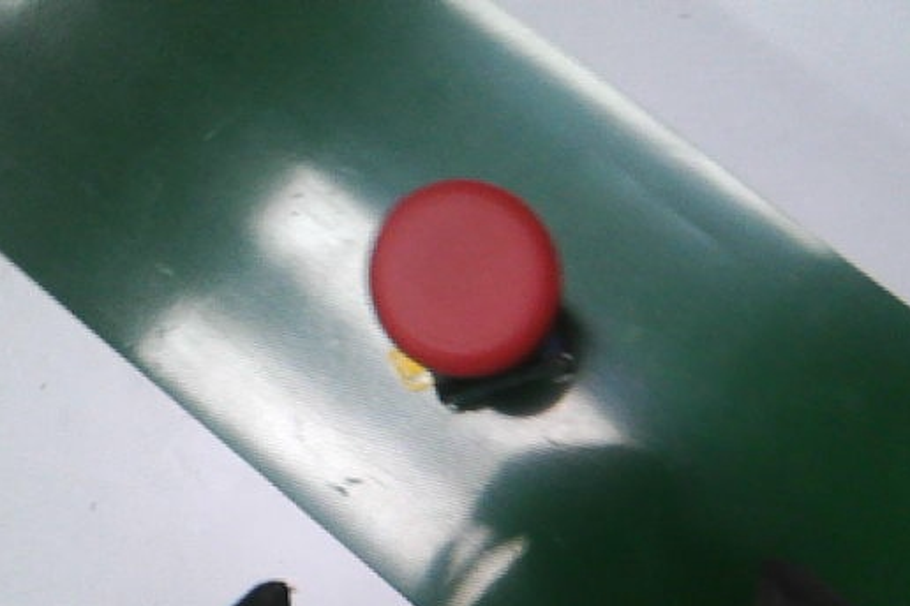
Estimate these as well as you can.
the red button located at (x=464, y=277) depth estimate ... 17.3 cm
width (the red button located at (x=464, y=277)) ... 3.8 cm
